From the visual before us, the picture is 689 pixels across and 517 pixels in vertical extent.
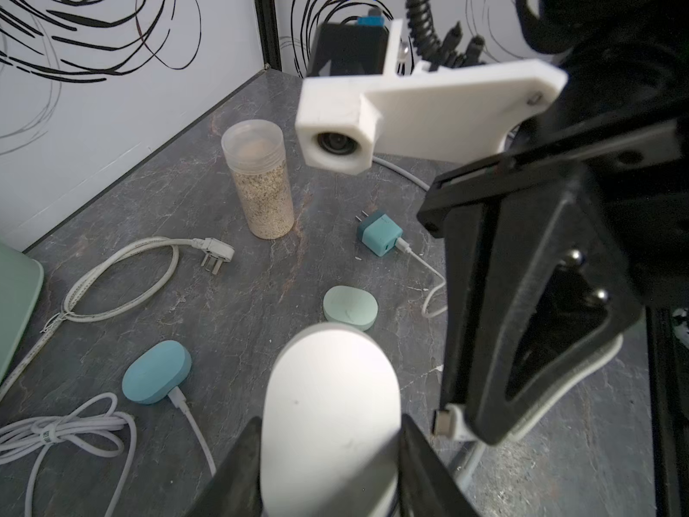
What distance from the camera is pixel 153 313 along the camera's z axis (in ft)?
1.048

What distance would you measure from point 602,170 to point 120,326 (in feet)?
1.337

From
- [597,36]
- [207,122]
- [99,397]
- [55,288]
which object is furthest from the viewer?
[207,122]

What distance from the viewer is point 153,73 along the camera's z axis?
0.460 m

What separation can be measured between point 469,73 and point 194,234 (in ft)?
1.233

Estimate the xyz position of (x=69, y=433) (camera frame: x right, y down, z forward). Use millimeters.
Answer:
(-231, 138, 230)

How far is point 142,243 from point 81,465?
0.226m

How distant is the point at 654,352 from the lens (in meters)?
0.322

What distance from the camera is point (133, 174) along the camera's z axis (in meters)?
0.440

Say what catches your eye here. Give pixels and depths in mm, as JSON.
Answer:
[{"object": "white charging plug", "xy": [445, 420], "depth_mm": 101}]

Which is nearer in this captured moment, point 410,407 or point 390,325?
point 410,407

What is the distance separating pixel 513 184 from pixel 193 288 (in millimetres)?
340

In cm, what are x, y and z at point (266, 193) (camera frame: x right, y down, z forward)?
(-8.9, -6.9, 32.4)

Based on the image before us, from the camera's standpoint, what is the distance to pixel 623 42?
0.127 metres

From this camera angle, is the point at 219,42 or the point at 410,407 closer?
the point at 410,407

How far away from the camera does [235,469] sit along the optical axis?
68 mm

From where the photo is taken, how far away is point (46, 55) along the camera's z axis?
343mm

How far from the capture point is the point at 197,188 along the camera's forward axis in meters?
0.431
